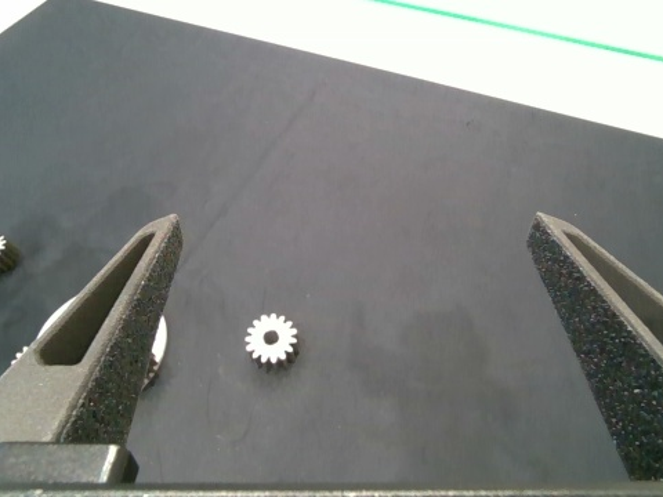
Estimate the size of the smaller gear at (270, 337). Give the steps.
True size: about 5.3 cm
Edges: (267, 314), (275, 366)
Apparent size = sqrt((275 - 267)^2 + (366 - 314)^2) = 53 px
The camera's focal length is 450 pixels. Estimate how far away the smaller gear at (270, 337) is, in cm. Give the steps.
Depth = focal length * true size / apparent size = 450 * 5.3 / 53 = 45.0 cm
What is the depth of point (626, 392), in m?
0.086
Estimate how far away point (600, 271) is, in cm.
10.4
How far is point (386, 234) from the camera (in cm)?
53.9
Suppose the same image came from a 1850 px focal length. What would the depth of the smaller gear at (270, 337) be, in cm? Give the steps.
Depth = focal length * true size / apparent size = 1850 * 5.3 / 53 = 185.0 cm
